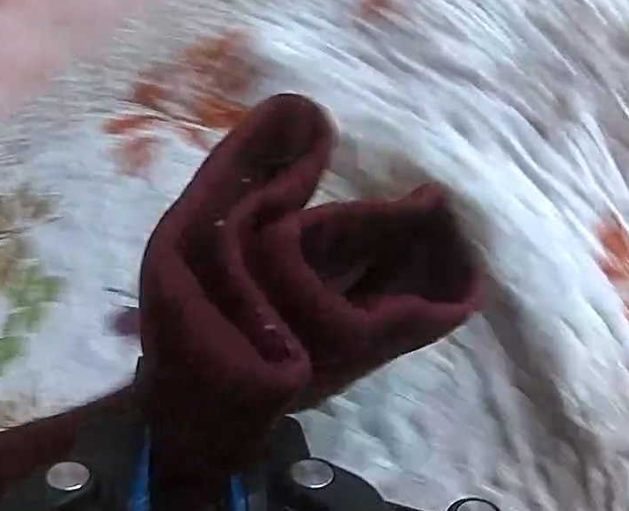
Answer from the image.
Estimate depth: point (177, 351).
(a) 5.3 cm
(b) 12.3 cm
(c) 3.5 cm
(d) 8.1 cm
(d)
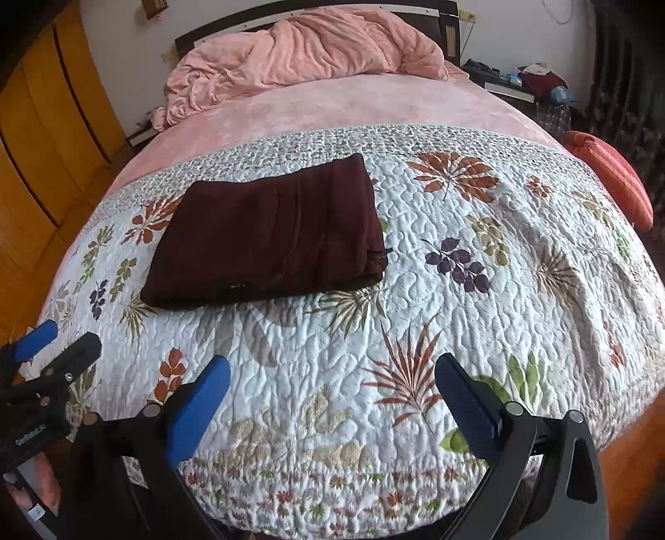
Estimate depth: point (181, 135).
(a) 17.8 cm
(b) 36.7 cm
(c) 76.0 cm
(c)
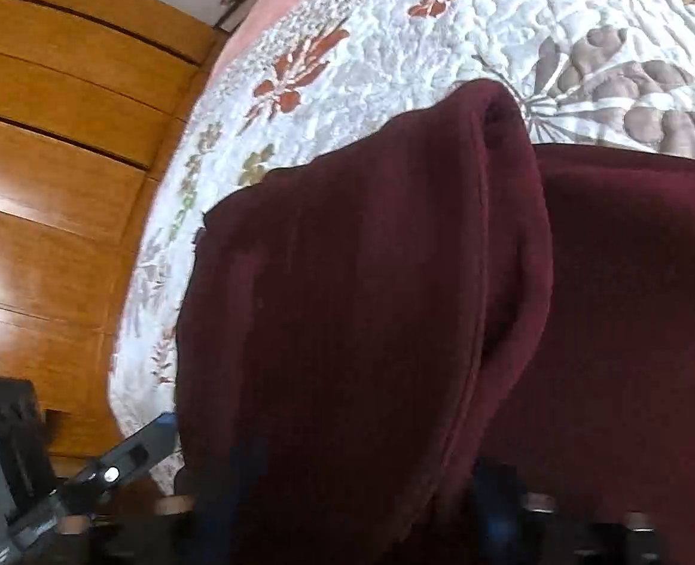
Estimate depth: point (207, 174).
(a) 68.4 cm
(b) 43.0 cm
(b)
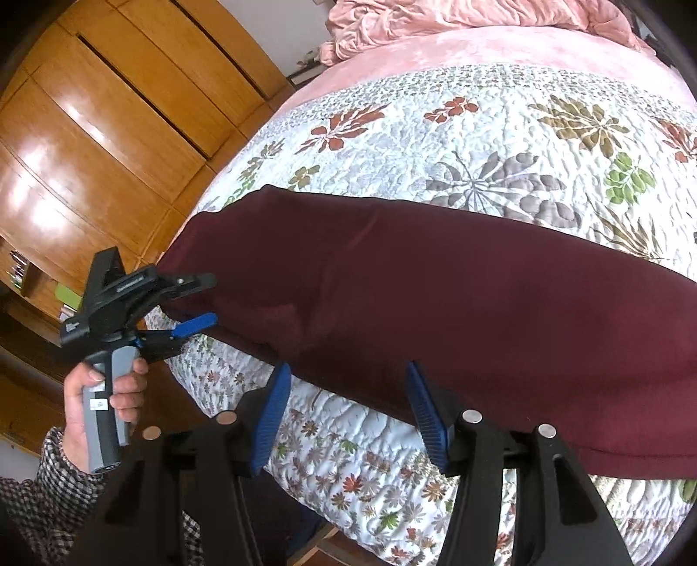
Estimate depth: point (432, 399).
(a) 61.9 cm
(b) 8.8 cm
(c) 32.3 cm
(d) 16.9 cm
(b)
